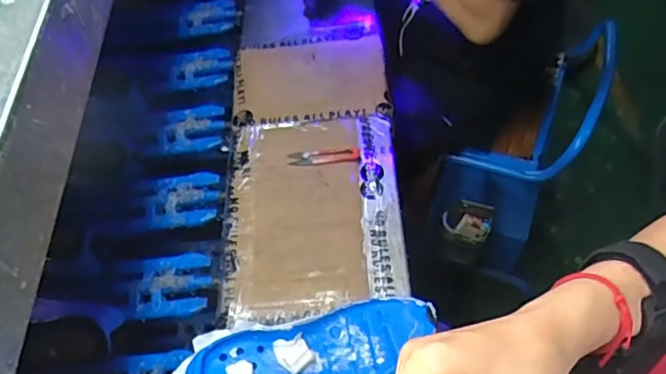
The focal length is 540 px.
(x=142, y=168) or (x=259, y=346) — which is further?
(x=142, y=168)

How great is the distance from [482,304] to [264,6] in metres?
0.87

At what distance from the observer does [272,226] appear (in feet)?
2.40

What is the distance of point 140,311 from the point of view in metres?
0.72

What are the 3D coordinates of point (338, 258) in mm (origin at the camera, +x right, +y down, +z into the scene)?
(8, 92, 694)

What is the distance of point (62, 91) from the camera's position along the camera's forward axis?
42.8 cm

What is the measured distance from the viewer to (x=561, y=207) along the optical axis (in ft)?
4.82

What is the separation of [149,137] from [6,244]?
0.57 metres

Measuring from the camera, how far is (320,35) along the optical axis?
0.96 metres

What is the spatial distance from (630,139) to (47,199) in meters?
1.59

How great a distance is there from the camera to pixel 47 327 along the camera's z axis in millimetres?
645

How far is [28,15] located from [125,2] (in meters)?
0.72

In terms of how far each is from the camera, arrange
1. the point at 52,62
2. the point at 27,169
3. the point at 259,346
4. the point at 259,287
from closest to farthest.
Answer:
the point at 27,169, the point at 52,62, the point at 259,346, the point at 259,287

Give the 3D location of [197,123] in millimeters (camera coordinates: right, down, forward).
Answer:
(-222, -103, 908)

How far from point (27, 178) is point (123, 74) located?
648mm

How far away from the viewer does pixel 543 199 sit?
1.46 metres

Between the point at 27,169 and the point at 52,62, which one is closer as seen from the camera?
the point at 27,169

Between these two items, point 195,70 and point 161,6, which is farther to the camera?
point 161,6

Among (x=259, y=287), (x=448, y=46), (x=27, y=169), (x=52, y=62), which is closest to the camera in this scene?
(x=27, y=169)

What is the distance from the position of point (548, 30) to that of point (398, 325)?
88.6 centimetres

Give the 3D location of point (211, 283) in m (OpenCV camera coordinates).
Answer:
(-0.163, 0.131, 0.733)

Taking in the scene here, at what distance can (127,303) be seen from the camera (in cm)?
72.9

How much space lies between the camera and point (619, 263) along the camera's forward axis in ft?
1.04
